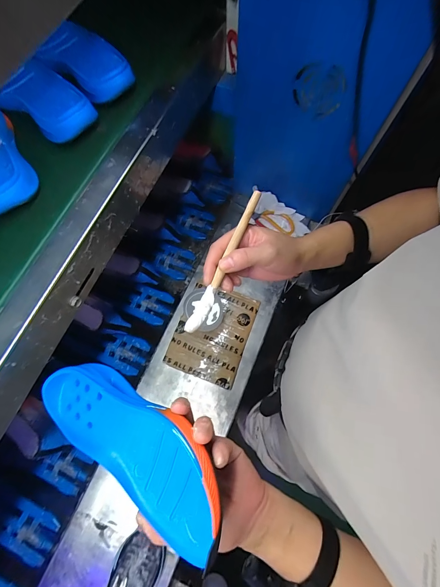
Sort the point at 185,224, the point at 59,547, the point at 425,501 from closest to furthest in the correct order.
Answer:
1. the point at 425,501
2. the point at 59,547
3. the point at 185,224

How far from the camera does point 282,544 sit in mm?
290

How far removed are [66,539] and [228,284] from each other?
687mm

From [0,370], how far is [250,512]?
1.033ft

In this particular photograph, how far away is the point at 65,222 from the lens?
14.38 inches

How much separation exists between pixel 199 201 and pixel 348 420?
0.732 metres

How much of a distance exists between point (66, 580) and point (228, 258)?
752mm

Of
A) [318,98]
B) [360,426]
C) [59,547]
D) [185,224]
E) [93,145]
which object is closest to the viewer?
[360,426]

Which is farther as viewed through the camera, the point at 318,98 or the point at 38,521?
the point at 38,521

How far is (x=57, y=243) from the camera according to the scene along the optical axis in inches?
13.92

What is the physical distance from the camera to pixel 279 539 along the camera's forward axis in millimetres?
291

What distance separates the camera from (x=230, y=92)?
576 mm

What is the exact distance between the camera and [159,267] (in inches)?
32.75

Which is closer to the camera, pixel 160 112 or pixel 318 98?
pixel 160 112

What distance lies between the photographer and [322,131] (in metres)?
0.594

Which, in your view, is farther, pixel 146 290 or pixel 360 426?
pixel 146 290

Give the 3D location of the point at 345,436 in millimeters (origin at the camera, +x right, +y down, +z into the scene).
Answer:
(120, 137, 265)

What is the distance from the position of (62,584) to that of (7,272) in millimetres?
659

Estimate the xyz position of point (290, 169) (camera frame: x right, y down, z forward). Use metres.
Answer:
(0.188, -0.331, 0.739)

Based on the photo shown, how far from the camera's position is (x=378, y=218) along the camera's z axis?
0.361 m

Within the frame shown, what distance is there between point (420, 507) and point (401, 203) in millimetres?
340

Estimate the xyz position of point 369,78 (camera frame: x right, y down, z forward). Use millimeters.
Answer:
(254, -364, 468)

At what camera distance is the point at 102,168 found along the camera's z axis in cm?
39.5
